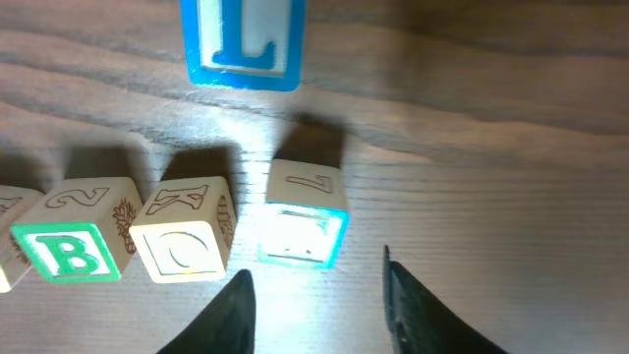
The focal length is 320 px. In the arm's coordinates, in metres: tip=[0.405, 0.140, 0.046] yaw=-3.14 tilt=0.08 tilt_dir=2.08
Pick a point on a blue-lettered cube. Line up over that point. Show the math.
Blue-lettered cube: at (307, 217)
Spot straight below the gripper: (308, 239)
Gap right in the image ≈ -0.001 m
Gap up in the image ≈ 0.010 m
Image right, in the arm's axes = (cos(yaw), sin(yaw)) = (cos(-3.14), sin(-3.14)) = (-1.000, -0.002)
Image up, in the arm's axes = (-sin(yaw), cos(yaw)) = (0.002, -1.000)
Move = gap right · image right + gap up · image up = -0.001 · (-1.000, -0.002) + 0.010 · (0.002, -1.000) = (0.001, -0.010) m
Goal = tip + move = (0.405, 0.140) + (0.001, -0.010) = (0.406, 0.130) m
Length of the move = √(0.001² + (-0.010)²) = 0.010 m
Already lined up (within 0.02 m)? 0.010 < 0.02, so yes
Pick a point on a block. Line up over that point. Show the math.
Block: at (71, 232)
Spot straight below the gripper: (308, 239)
Gap right in the image ≈ -0.084 m
Gap up in the image ≈ 0.004 m
Image right, in the arm's axes = (cos(yaw), sin(yaw)) = (cos(-3.14), sin(-3.14)) = (-1.000, -0.002)
Image up, in the arm's axes = (-sin(yaw), cos(yaw)) = (0.002, -1.000)
Move = gap right · image right + gap up · image up = -0.084 · (-1.000, -0.002) + 0.004 · (0.002, -1.000) = (0.084, -0.004) m
Goal = tip + move = (0.405, 0.140) + (0.084, -0.004) = (0.489, 0.136) m
Length of the move = √(0.084² + (-0.004)²) = 0.084 m
Already lined up (within 0.02 m)? 0.084 ≥ 0.02, so no
